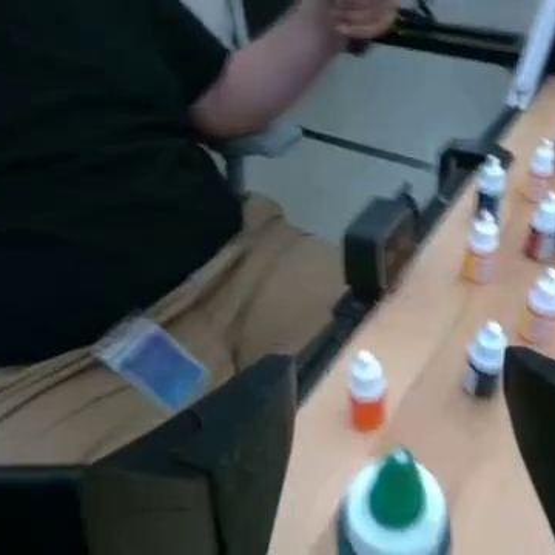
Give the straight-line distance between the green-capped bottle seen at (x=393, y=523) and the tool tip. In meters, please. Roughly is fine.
0.05 m
